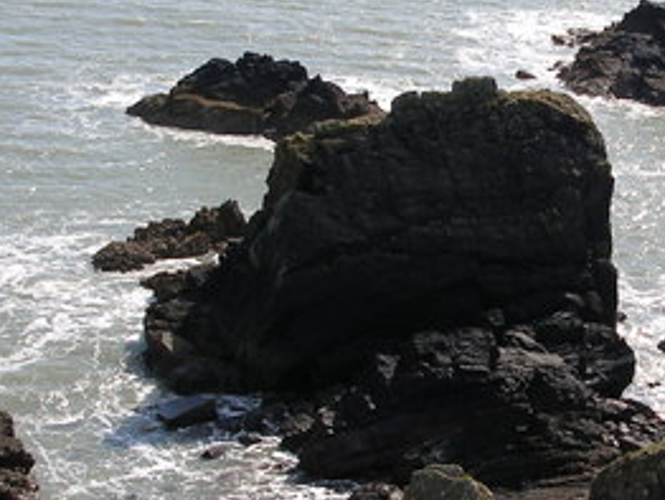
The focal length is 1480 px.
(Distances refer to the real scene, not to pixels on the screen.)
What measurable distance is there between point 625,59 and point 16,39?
96.4ft

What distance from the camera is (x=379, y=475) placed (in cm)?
3553

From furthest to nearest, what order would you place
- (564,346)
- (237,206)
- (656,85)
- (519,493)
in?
(656,85)
(237,206)
(564,346)
(519,493)

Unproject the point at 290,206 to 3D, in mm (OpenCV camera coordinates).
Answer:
(-1107, -1166, 40511)

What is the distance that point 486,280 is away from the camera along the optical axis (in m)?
40.3

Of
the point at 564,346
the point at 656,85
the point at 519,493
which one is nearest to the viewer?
the point at 519,493

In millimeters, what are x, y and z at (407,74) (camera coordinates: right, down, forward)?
(3562, -8327, 70535)

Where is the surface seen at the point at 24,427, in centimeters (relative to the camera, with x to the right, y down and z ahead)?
(-750, 437, 3763)

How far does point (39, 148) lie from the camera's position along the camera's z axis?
5796 cm

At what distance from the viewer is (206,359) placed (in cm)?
4056

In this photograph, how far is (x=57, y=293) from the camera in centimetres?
4511

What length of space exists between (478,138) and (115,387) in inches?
469

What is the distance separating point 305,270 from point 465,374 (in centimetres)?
563

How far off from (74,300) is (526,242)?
13526 millimetres

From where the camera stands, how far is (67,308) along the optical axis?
44.1 meters

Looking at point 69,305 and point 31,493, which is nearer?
point 31,493

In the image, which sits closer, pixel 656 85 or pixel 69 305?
pixel 69 305

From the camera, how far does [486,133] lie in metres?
41.4

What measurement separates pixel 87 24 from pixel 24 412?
42312mm

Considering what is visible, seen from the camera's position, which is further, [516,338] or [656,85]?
[656,85]

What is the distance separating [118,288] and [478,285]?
461 inches

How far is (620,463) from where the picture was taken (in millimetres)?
27378

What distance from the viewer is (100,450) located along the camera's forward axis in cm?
3681
